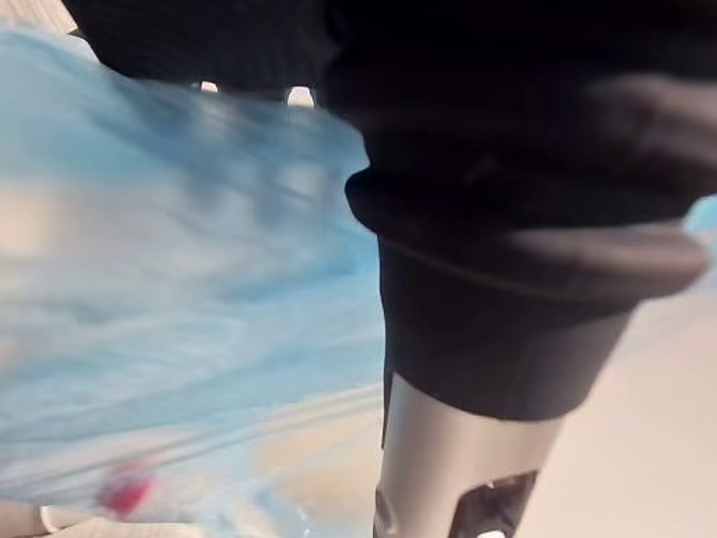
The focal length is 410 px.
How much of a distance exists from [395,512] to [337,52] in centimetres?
8.1

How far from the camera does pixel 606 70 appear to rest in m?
0.039

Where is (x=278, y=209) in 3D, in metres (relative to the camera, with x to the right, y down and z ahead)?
(-0.023, -0.017, 0.120)

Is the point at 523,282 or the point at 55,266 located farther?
the point at 55,266

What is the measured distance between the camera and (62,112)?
0.104 m

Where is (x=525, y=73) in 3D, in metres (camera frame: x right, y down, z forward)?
(0.016, -0.019, 0.041)

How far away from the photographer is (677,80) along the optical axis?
3.9cm

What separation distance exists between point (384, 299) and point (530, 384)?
2.5 cm

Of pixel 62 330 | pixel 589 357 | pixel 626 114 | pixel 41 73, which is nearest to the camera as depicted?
pixel 626 114

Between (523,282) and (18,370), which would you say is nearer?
(523,282)

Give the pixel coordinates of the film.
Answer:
(109,284)

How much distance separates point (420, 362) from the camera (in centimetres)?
6.5

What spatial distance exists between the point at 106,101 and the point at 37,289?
6.5 cm

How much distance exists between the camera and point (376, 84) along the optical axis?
0.157 feet

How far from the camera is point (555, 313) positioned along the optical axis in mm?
54

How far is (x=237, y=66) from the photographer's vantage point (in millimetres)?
65

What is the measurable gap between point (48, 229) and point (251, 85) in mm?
90

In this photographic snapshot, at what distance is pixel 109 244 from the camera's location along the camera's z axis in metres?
0.122
